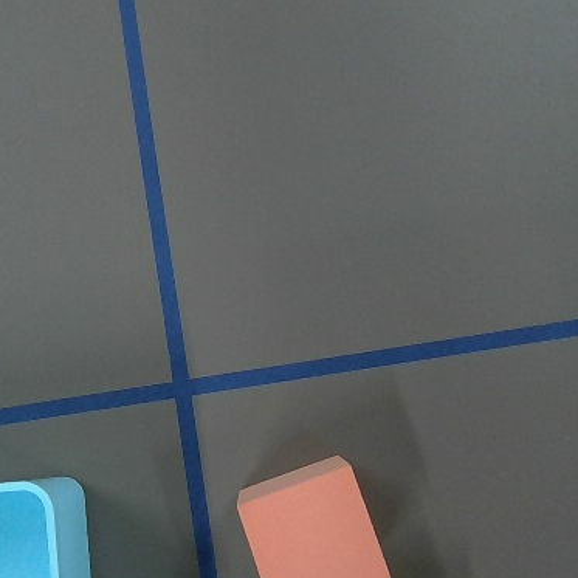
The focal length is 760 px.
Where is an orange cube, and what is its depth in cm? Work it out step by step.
Position in the image: (306, 519)
Endpoints: (254, 557), (368, 516)
Apparent size = sqrt((368 - 254)^2 + (557 - 516)^2) = 121 px
True size: about 6.0 cm
Distance from the camera = focal length * true size / apparent size = 760 * 6.0 / 121 = 37.7 cm
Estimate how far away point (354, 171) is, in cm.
46.6
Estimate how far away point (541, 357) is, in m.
0.45
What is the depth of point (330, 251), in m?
0.46
